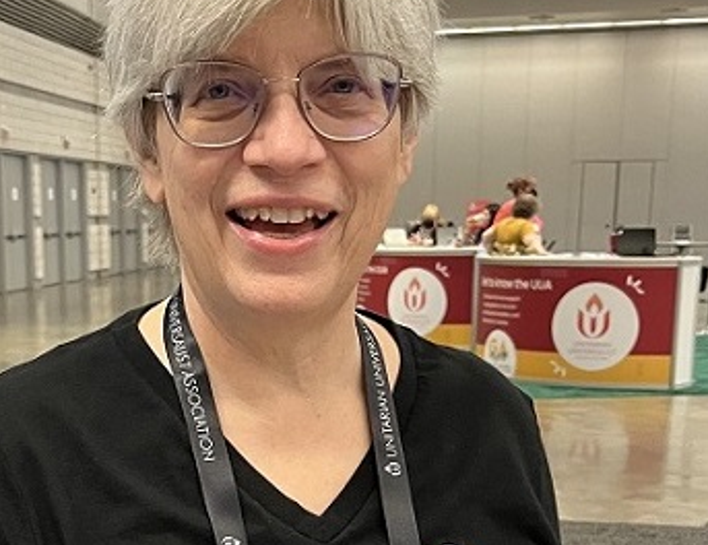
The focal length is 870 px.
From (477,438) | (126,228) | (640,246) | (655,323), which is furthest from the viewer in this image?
(126,228)

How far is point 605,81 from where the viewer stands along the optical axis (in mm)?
19545

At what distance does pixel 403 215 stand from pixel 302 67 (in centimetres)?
1928

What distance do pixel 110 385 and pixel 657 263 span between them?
19.3ft

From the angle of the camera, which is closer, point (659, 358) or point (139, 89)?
point (139, 89)

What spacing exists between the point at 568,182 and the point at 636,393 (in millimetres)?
14084

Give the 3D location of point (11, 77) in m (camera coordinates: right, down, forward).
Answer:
(-5.35, -3.06, 12.91)

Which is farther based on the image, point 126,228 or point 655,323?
point 126,228

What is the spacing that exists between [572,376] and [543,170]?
1392 cm

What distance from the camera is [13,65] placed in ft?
42.5

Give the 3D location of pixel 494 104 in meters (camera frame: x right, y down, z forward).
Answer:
(3.08, -3.77, 19.93)

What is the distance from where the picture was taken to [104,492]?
79 cm

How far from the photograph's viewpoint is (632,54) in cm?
1938

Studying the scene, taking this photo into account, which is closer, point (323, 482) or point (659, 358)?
point (323, 482)

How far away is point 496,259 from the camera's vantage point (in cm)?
664

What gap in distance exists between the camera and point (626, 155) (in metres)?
19.6

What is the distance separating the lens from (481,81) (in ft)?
65.3

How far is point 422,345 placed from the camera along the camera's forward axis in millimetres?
1076

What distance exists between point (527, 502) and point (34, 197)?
13844 mm

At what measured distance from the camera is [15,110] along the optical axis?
13.1 m

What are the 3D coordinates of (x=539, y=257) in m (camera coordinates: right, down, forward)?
(1.32, -0.12, 6.53)

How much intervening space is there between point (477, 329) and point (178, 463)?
20.7 feet

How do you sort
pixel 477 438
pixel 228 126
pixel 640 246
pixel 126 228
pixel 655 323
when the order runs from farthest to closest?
pixel 126 228 → pixel 640 246 → pixel 655 323 → pixel 477 438 → pixel 228 126
